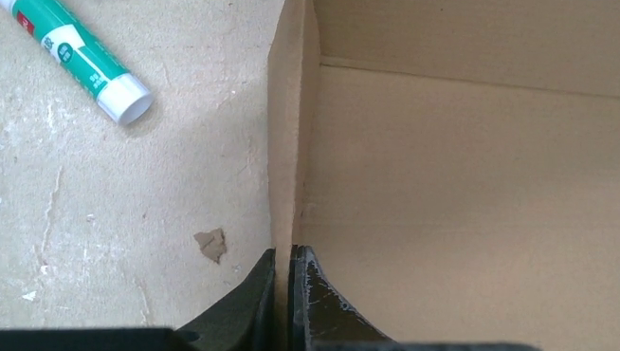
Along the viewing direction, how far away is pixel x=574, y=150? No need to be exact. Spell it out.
Twenty-three centimetres.
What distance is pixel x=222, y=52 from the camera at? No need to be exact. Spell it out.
Twenty centimetres.
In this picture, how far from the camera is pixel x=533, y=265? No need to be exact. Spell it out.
Twenty-one centimetres.
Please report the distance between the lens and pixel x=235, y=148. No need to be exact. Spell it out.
Twenty centimetres.
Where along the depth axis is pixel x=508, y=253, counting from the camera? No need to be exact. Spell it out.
Twenty-one centimetres.
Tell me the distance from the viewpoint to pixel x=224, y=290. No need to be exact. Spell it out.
Eighteen centimetres.
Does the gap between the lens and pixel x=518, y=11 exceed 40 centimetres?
No.
